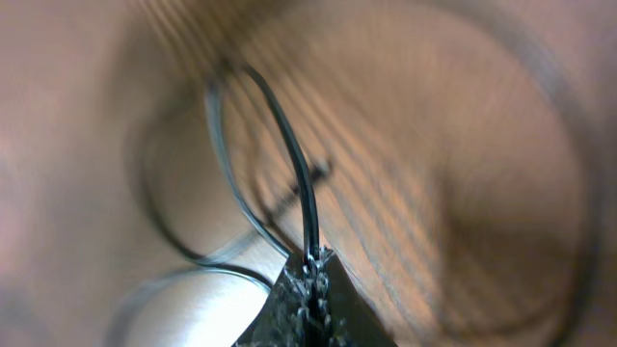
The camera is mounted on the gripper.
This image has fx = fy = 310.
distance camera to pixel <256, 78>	224 mm.
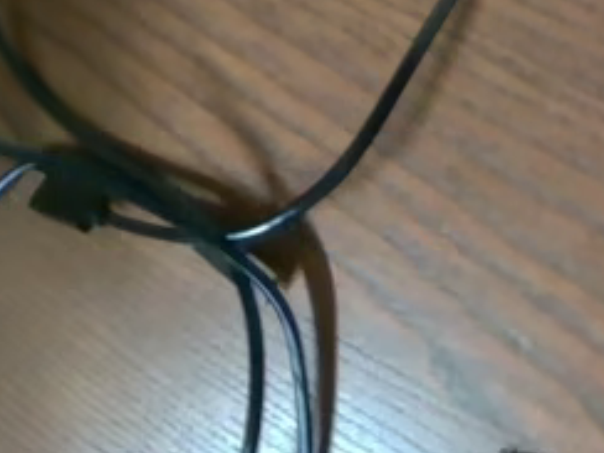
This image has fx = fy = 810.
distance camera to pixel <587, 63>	222 mm.
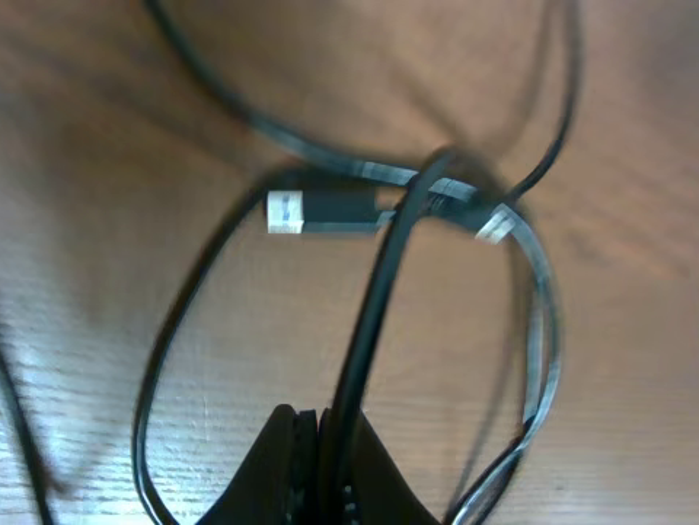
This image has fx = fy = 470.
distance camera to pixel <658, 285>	275 mm.
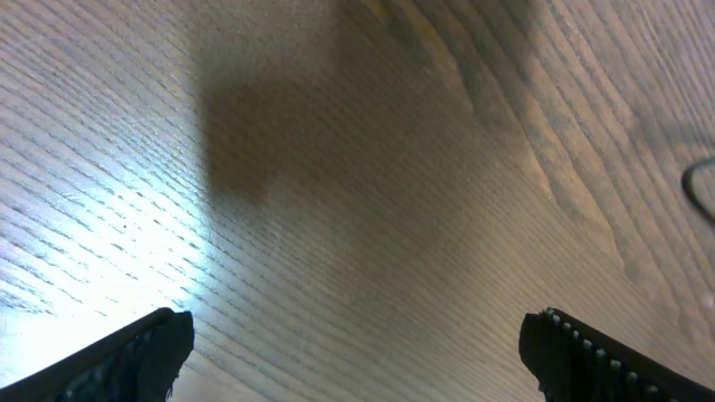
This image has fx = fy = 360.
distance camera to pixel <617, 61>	198 mm.
